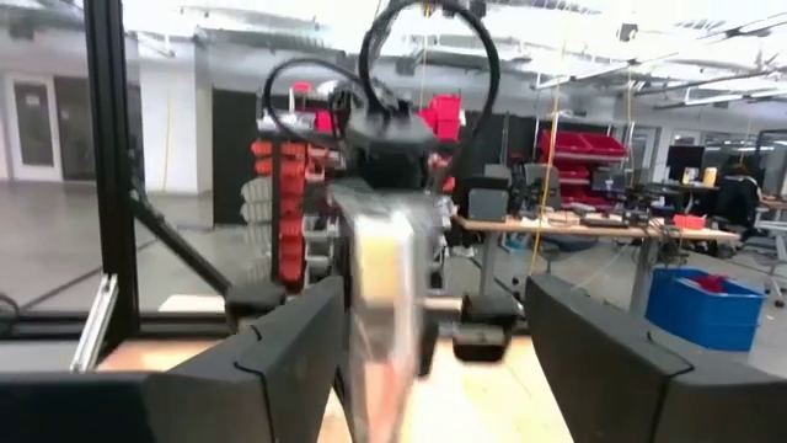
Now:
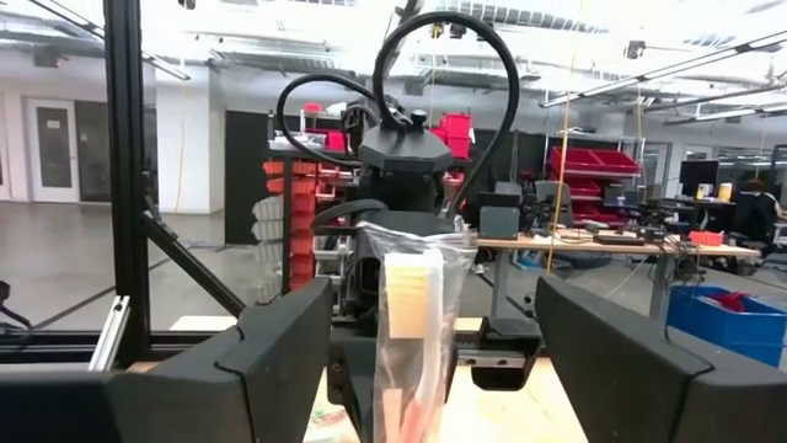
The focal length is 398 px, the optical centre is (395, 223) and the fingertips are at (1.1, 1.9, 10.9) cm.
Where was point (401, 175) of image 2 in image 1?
[387, 157]
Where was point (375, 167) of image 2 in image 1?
[361, 150]
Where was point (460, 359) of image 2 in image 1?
[441, 335]
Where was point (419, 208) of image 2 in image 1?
[404, 190]
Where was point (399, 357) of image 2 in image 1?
[378, 332]
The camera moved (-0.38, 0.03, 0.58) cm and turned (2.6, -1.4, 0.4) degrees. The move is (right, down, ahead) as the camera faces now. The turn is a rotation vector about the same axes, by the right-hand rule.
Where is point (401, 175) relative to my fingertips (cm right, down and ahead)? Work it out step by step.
In image 1: (387, 157)
Lens distortion: small
Corrected for the turn = (387, 157) rotated by (-2.6, 1.4, -0.4) degrees = (396, 175)
Shift in x = 396 - 401 = -5 px, too small to triangulate
Depth by eye ≈ 26.6 cm
Right of the camera = (x - centre x) · depth / focal length = (401 - 395) · 26.6 / 398 = 0.4 cm
Down from the camera = (y - centre y) · depth / focal length = (175 - 223) · 26.6 / 398 = -3.2 cm
From the fingertips = (right, down, depth) - fingertips = (0.4, -3.2, 26.6) - (1.1, 1.9, 10.9) = (-0.7, -5.1, 15.7) cm
Between the fingers? no
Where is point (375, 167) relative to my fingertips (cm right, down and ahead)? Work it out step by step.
In image 1: (361, 150)
Lens distortion: small
Corrected for the turn = (361, 150) rotated by (-2.6, 1.4, -0.4) degrees = (371, 169)
Shift in x = 371 - 375 = -4 px, too small to triangulate
Depth by eye ≈ 27.1 cm
Right of the camera = (x - centre x) · depth / focal length = (375 - 395) · 27.1 / 398 = -1.4 cm
Down from the camera = (y - centre y) · depth / focal length = (167 - 223) · 27.1 / 398 = -3.8 cm
From the fingertips = (right, down, depth) - fingertips = (-1.4, -3.8, 27.1) - (1.1, 1.9, 10.9) = (-2.5, -5.7, 16.2) cm
Between the fingers? no
